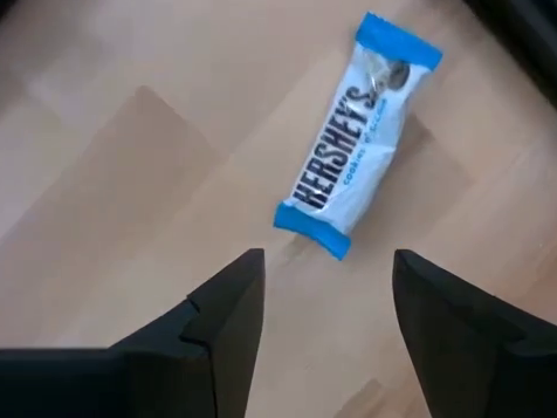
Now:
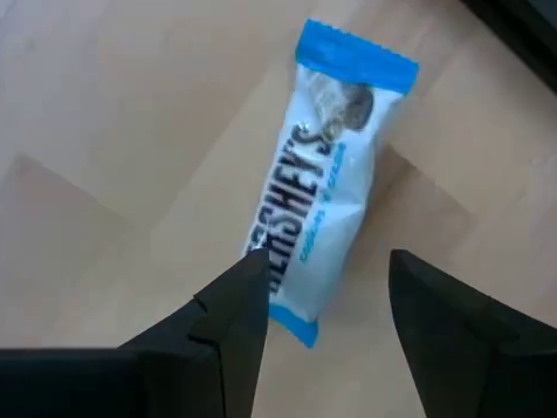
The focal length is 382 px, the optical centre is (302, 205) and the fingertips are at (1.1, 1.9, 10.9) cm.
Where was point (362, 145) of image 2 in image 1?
[399, 102]
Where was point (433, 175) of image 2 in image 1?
[444, 142]
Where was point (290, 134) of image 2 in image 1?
[345, 92]
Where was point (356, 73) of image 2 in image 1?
[397, 52]
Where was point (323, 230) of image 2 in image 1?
[363, 162]
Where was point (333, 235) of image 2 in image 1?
[371, 167]
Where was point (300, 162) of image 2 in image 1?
[350, 112]
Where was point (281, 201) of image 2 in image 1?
[333, 140]
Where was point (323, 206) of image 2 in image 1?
[364, 146]
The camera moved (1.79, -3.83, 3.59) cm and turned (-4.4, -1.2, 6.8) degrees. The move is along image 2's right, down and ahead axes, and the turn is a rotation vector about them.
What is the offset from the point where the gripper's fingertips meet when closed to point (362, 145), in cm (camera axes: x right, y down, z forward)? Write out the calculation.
Match in image 1: (399, 102)
Lens distortion: small
Corrected for the turn = (399, 102) rotated by (4.4, 1.2, -6.8) degrees = (395, 58)
Disparity in y = 58 - 145 = -87 px
Pixels from centre = 58 - 205 = -147 px
Depth = (focal length × move down - pixels from centre × move ahead) / disparity = (382 × (-3.83) - (-147) × 3.59) / (-87) = (-1463.06 - (-527.73)) / (-87) = -935.33 / (-87) = 10.8 cm
Right of the camera = (x - centre x) × depth / focal length = (362 - 302) × 10.8 / 382 = 1.7 cm
Down from the camera = (y - centre y) × depth / focal length = (145 - 205) × 10.8 / 382 = -1.7 cm
From the fingertips = (right, down, depth) - fingertips = (1.7, -1.7, 10.8) - (1.1, 1.9, 10.9) = (0.6, -3.6, -0.1) cm
Between the fingers? no
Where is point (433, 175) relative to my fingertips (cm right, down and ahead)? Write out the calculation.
Match in image 1: (444, 142)
Lens distortion: small
Corrected for the turn = (444, 142) rotated by (4.4, 1.2, -6.8) degrees = (445, 93)
Disparity in y = 93 - 175 = -82 px
Pixels from centre = 93 - 205 = -112 px
Depth = (focal length × move down - pixels from centre × move ahead) / disparity = (382 × (-3.83) - (-112) × 3.59) / (-82) = (-1463.06 - (-402.08)) / (-82) = -1060.98 / (-82) = 12.9 cm
Right of the camera = (x - centre x) × depth / focal length = (433 - 302) × 12.9 / 382 = 4.4 cm
Down from the camera = (y - centre y) × depth / focal length = (175 - 205) × 12.9 / 382 = -1.0 cm
From the fingertips = (right, down, depth) - fingertips = (4.4, -1.0, 12.9) - (1.1, 1.9, 10.9) = (3.3, -2.9, 2.0) cm
Between the fingers? no
